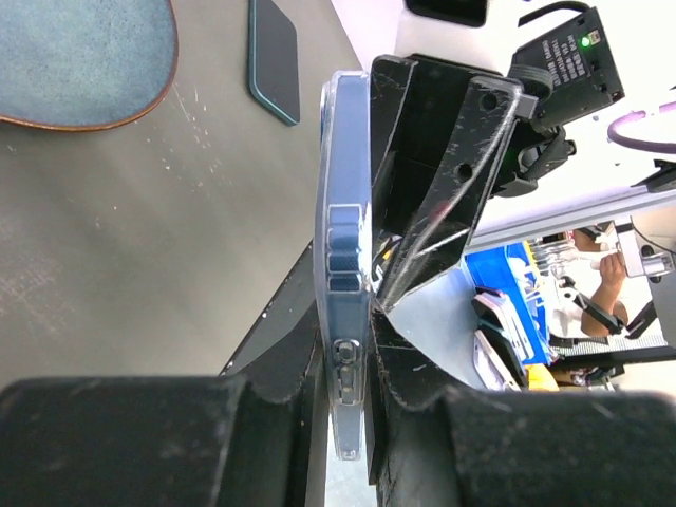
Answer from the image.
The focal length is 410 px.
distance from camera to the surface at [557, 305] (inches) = 52.7
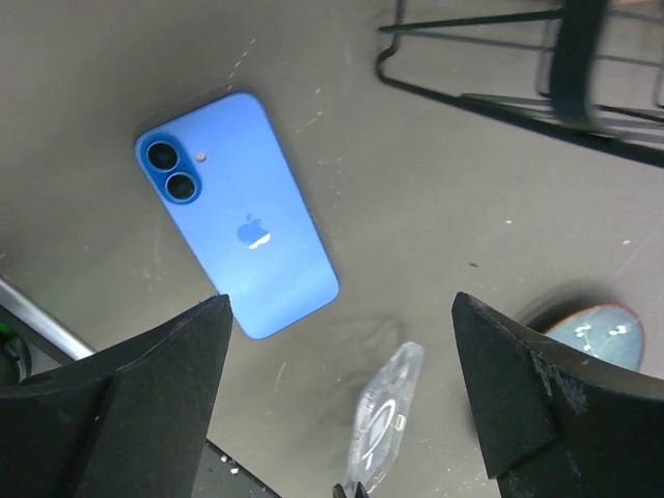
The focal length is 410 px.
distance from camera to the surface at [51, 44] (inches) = 7.0
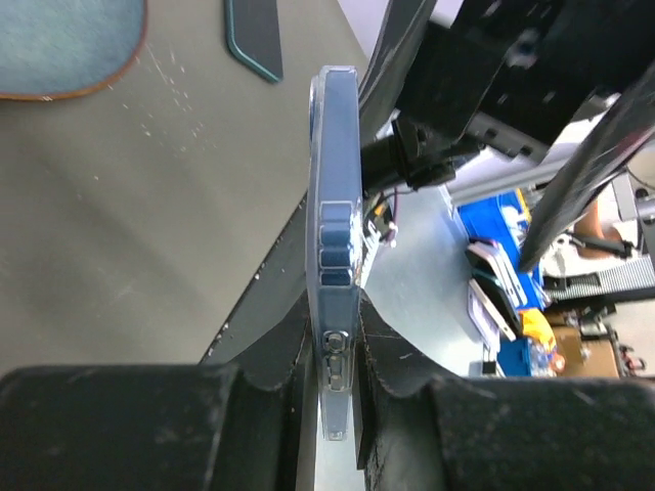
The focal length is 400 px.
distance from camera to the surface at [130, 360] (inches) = 9.3
